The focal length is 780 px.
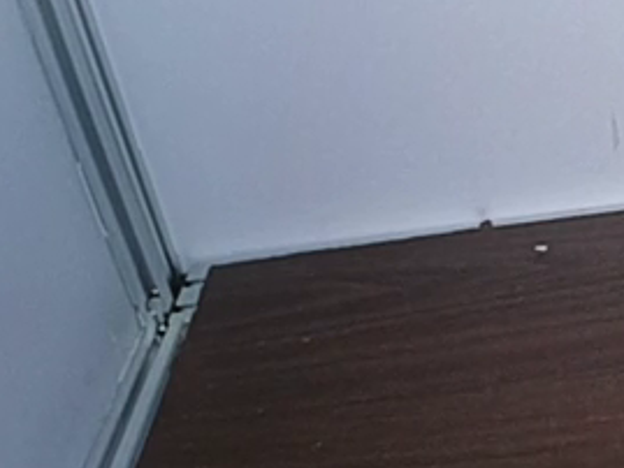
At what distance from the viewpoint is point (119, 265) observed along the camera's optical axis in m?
0.500

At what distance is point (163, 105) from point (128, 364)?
16.5 cm

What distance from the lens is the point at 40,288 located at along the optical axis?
39.5 cm

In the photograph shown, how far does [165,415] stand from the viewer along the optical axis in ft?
1.223

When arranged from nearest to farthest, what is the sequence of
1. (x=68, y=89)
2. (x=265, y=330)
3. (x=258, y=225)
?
(x=265, y=330), (x=68, y=89), (x=258, y=225)

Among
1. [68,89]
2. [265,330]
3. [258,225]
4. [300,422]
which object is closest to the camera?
[300,422]

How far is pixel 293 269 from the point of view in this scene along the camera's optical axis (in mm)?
472

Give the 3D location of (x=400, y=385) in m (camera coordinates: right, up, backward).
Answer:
(0.041, -0.070, -0.355)

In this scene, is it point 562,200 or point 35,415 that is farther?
point 562,200

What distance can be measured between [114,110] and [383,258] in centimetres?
19.2

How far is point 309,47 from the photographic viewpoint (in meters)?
0.459

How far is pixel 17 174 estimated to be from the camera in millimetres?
393

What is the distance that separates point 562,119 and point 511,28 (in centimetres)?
6.5

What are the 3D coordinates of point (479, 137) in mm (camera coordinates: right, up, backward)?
(103, 60, -473)

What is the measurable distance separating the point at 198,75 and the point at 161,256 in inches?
5.03

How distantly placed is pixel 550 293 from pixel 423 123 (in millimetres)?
138

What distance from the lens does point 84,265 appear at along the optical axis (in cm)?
45.1

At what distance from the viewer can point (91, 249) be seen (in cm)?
46.4

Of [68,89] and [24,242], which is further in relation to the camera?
[68,89]

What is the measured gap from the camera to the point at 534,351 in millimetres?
356

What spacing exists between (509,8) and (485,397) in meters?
0.230

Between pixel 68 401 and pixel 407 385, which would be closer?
pixel 407 385

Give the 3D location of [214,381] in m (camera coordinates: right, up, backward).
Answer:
(-0.050, -0.075, -0.391)
